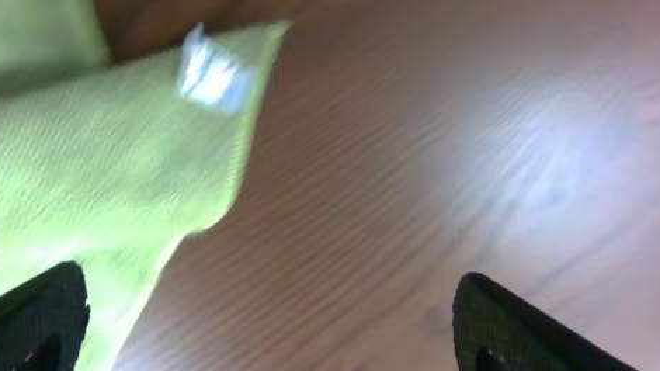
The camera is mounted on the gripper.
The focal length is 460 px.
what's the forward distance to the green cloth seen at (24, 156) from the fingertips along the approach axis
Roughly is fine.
8 cm
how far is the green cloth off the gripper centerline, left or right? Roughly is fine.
left by 9 cm
